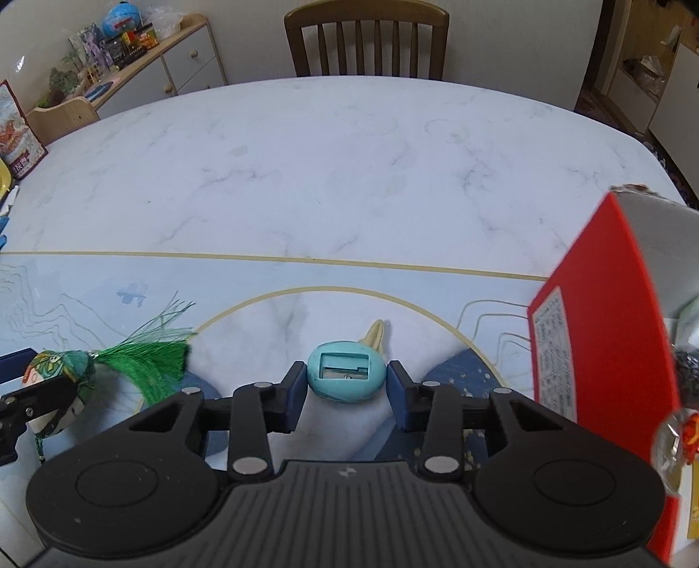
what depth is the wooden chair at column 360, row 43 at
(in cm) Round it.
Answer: roughly 76 cm
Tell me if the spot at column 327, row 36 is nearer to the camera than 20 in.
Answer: nope
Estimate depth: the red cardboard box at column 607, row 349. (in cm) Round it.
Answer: roughly 10 cm
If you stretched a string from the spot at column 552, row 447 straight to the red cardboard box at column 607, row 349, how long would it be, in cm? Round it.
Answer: roughly 8 cm
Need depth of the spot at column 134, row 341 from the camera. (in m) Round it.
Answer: roughly 0.20 m
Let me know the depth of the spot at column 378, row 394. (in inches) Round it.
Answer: roughly 7 in
